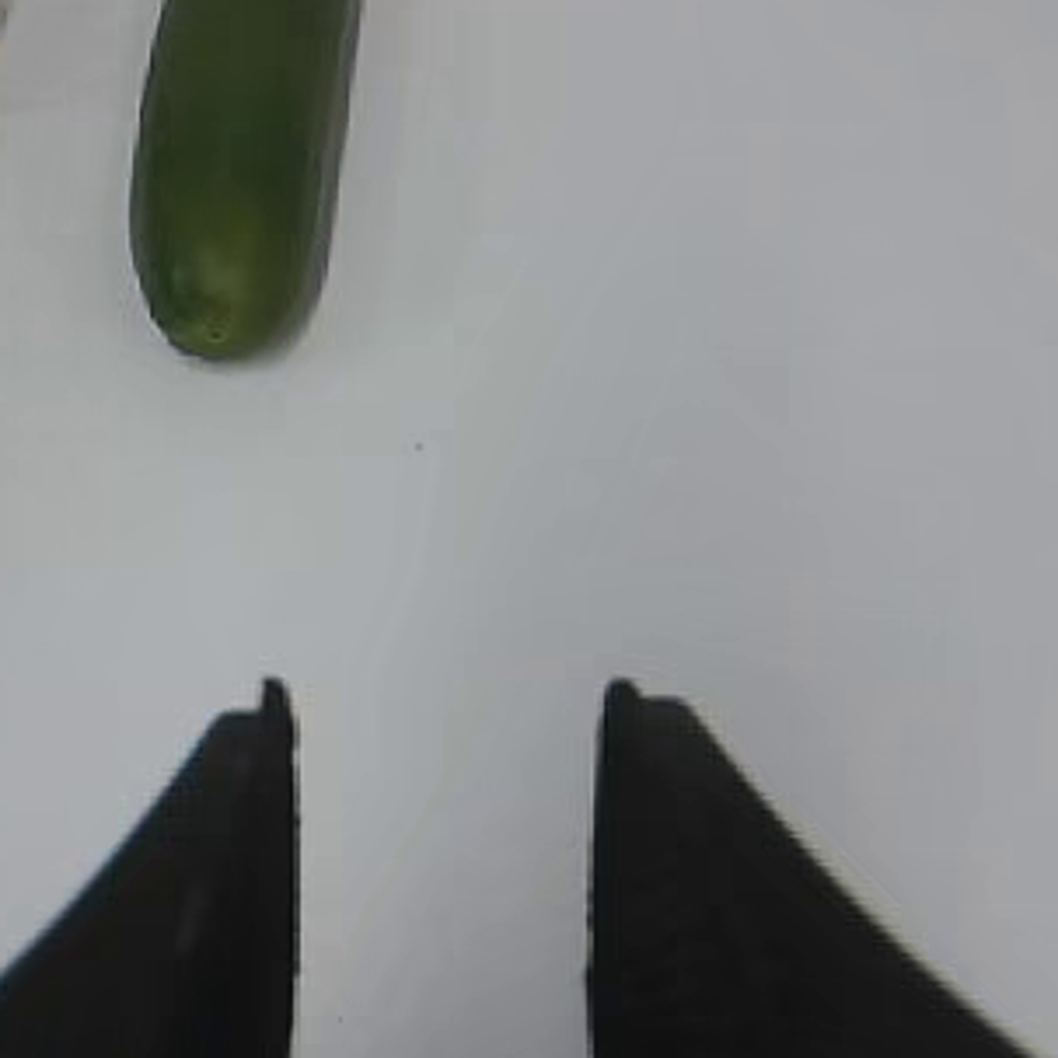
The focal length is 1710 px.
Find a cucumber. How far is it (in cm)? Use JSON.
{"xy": [249, 92], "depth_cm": 41.7}
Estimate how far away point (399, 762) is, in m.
0.360
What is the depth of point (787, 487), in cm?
40.5
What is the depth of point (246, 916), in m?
0.093
